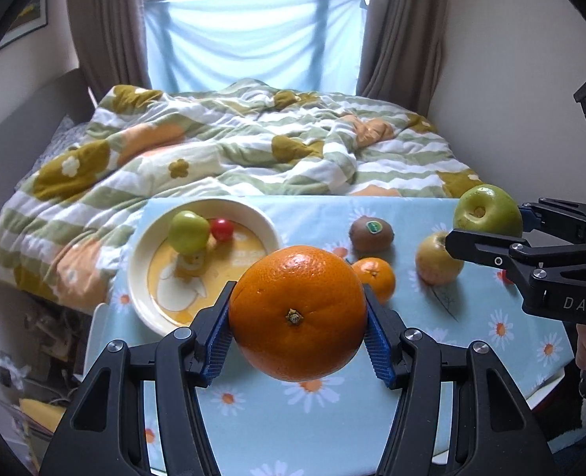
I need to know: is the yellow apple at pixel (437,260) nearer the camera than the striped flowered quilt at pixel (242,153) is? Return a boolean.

True

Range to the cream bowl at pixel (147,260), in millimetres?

It's 284 millimetres away.

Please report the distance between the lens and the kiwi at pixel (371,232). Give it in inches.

I'd estimate 11.9 inches.

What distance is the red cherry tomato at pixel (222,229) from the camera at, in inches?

I'd say 11.9 inches.

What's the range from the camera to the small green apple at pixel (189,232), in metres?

Roughly 0.274 metres from the viewpoint.

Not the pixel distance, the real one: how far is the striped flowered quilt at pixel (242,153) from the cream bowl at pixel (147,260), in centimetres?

My estimate is 51.8 centimetres.

